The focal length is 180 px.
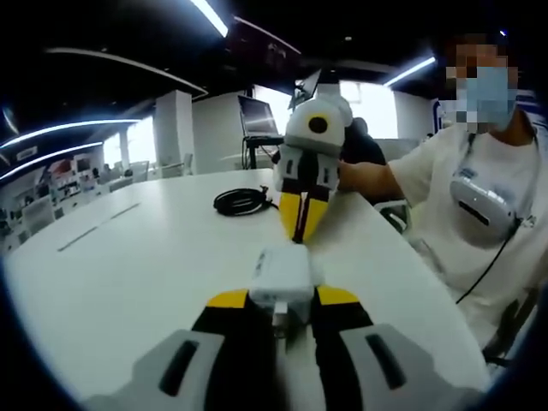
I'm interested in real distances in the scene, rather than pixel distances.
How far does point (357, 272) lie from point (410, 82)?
588.6cm

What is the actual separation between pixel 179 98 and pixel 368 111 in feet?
16.575

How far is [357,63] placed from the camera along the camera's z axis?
294.5 cm

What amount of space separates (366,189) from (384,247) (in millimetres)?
239

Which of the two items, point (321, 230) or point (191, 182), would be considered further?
point (191, 182)

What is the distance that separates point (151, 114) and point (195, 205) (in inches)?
231.82

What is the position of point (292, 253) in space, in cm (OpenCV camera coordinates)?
(0.9, 3.3, 11.8)

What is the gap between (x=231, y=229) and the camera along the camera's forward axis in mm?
244

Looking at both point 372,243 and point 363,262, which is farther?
point 372,243

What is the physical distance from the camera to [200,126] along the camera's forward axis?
14.814ft

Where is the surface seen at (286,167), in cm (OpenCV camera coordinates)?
(1.0, -4.7, 22.3)

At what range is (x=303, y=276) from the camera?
0.318ft

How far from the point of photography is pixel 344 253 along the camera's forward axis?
170 millimetres

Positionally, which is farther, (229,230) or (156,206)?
(156,206)

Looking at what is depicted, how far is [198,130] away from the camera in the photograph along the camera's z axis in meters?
4.548

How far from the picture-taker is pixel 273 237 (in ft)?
0.703

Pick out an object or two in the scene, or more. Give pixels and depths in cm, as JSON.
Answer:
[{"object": "white table", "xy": [128, 257], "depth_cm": 16.9}]

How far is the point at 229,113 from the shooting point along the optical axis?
4389 mm
